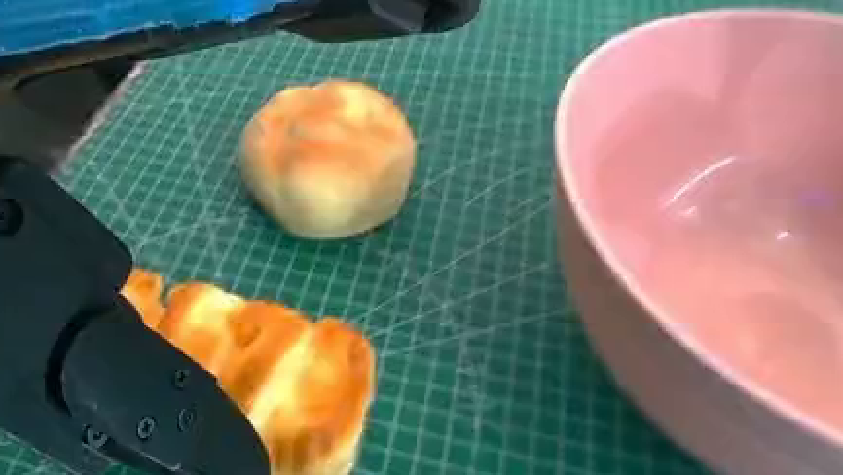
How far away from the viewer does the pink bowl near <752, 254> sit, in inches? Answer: 12.4 inches.
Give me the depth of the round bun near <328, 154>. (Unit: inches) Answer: 12.4 inches.
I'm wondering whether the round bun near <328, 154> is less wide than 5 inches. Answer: Yes.
